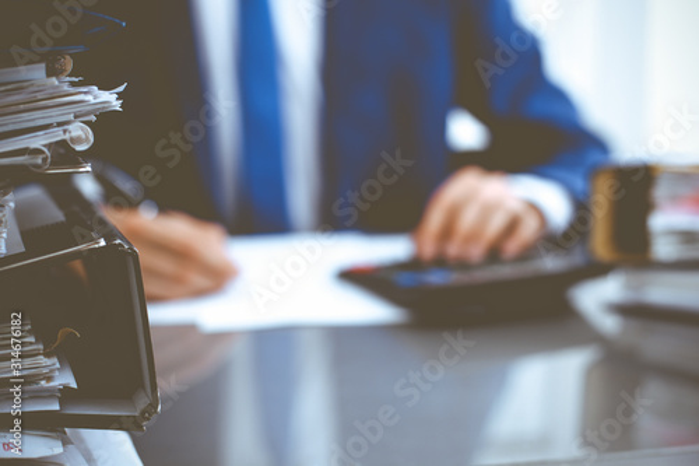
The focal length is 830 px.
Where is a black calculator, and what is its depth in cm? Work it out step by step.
Location: (480, 286)
Edges: (343, 277), (606, 269)
Size in the image = √((606 - 343)² + (277 - 269)²) = 263 px
Actual size ≈ 19.7 cm
Depth = focal length × actual size / size in the image = 830 × 19.7 / 263 = 62.2 cm
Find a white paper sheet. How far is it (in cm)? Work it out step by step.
Location: (294, 286)
Edges: (151, 311), (411, 255)
Size in the image = √((411 - 151)² + (311 - 255)²) = 266 px
Actual size ≈ 21.6 cm
Depth = focal length × actual size / size in the image = 830 × 21.6 / 266 = 67.4 cm
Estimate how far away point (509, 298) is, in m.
0.613
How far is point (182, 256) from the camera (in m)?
0.689
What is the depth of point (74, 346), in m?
0.421
